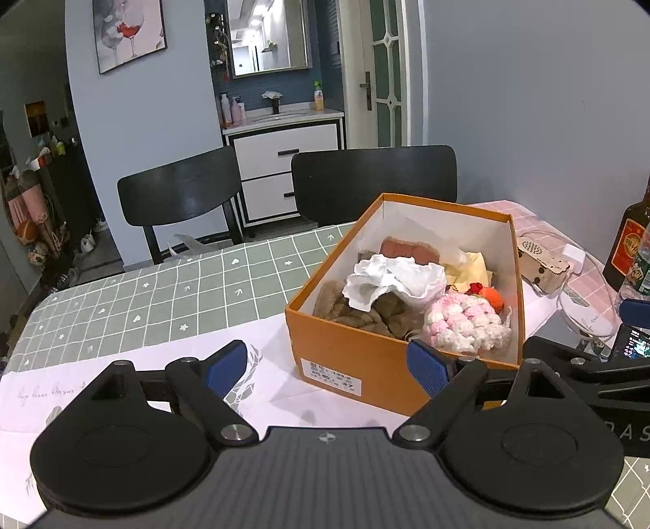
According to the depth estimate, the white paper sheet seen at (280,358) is 14 inches from the camera.
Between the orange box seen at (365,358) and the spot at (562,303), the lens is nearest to the orange box seen at (365,358).
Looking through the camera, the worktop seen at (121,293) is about 19 inches away.
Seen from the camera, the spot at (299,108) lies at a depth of 82 inches.
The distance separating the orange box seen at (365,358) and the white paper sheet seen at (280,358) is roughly 6 inches.
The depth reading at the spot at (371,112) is 66 inches.
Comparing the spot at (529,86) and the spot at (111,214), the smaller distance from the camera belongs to the spot at (529,86).
